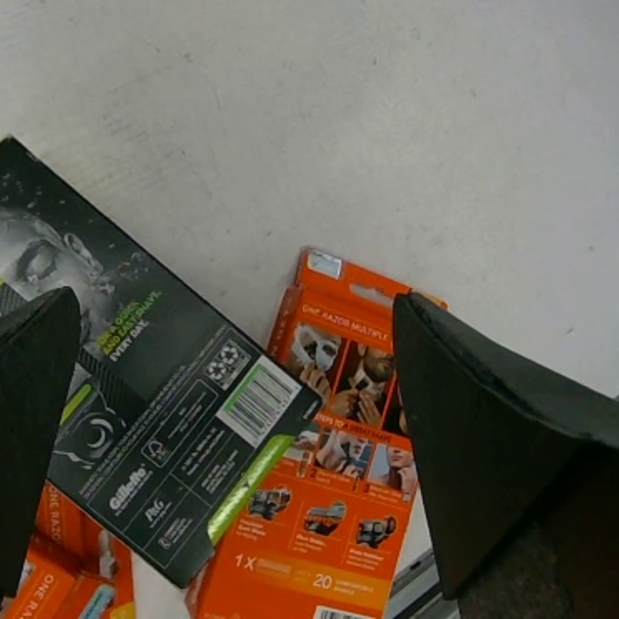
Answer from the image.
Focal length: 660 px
How far must the fingertips go to be at the black-and-lime-green cardboard box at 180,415, in inches? Answer in a sentence. -> The black-and-lime-green cardboard box sits 5.5 inches from the gripper's fingertips.
How far must the fingertips go to be at the orange pack at 313,544, in inches? Answer in a sentence. -> The orange pack at 313,544 sits 9.3 inches from the gripper's fingertips.
